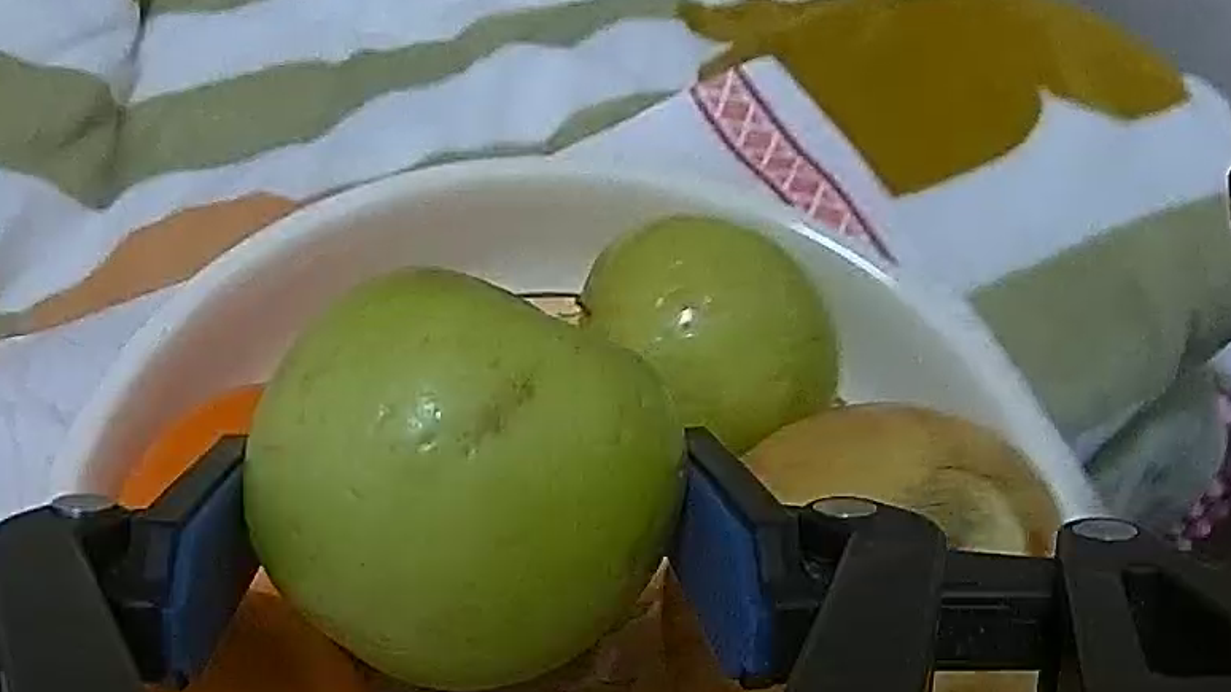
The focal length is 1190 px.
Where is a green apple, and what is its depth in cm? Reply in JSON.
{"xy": [462, 470], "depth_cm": 11.9}
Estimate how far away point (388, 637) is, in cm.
12.3
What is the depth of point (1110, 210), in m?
0.435
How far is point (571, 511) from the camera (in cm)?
12.1
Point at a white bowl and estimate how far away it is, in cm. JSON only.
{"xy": [524, 225], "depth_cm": 26.6}
